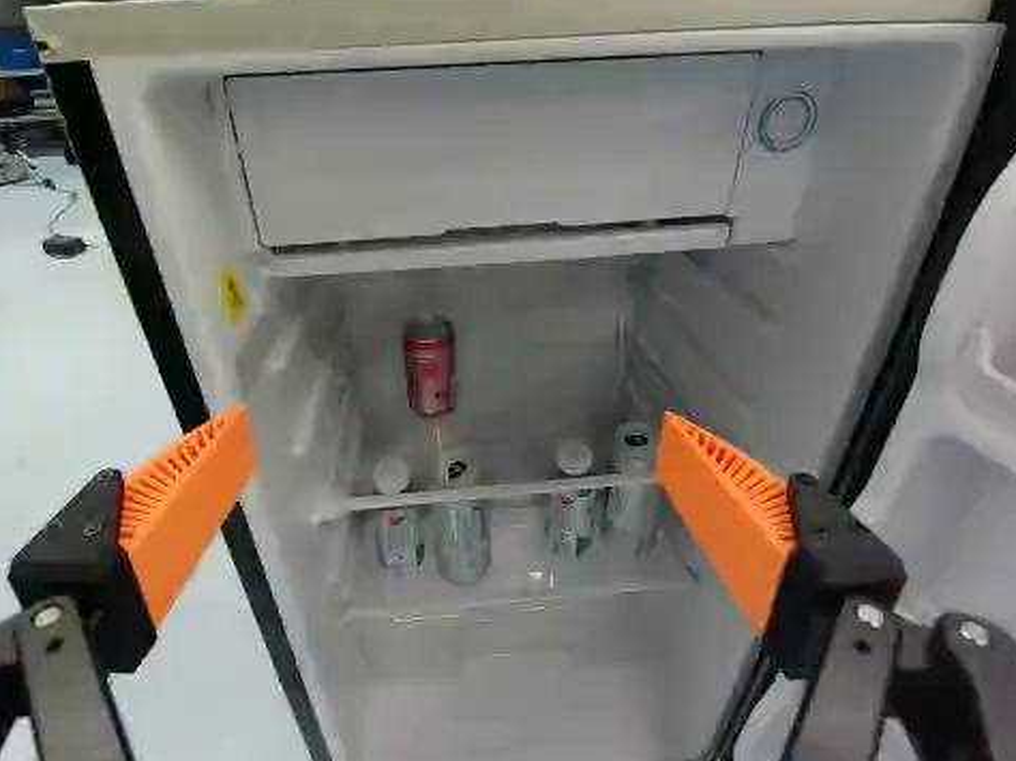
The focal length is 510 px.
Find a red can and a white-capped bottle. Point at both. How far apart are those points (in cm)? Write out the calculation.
Red can: pixel (431, 363), depth ≈ 54.6 cm
White-capped bottle: pixel (395, 530), depth ≈ 56.5 cm
Difference across the image ≈ 19.1 cm
Depth difference = 56.5 - 54.6 = 1.9 cm
Straight-line distance = sqrt(difference across the image^2 + depth difference^2) = sqrt(19.1^2 + 1.9^2) = 19.2 cm
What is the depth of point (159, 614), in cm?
12.3
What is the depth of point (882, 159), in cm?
30.0
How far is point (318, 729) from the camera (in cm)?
49.6
